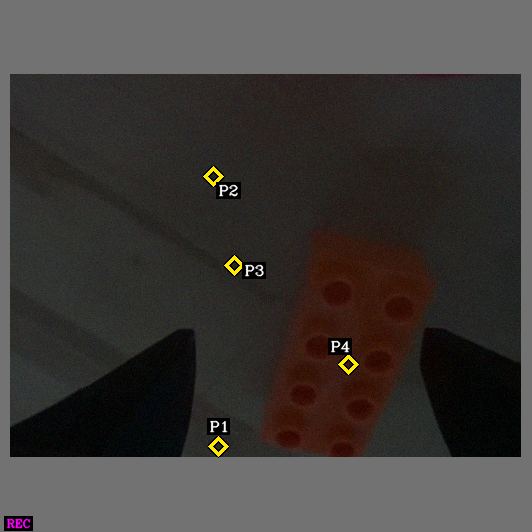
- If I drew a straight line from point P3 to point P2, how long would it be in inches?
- Approximately 1 inch
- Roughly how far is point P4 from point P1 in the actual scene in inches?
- Approximately 3 inches
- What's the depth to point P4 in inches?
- Approximately 5 inches
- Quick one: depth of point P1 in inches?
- Approximately 7 inches
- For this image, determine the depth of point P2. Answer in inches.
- Approximately 5 inches
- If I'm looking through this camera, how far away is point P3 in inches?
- Approximately 5 inches
